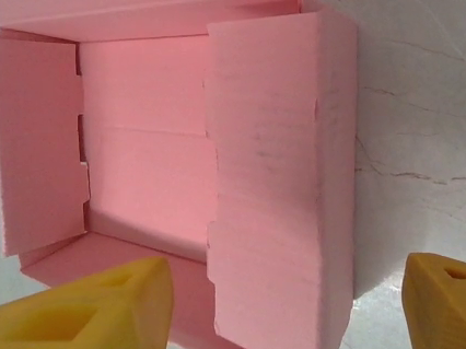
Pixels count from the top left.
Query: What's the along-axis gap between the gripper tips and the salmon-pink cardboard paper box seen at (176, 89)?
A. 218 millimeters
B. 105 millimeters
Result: B.
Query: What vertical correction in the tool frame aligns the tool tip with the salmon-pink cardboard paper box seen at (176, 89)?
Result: 1 millimeter up
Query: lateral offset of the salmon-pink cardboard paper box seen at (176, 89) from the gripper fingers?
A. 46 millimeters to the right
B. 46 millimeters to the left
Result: B.
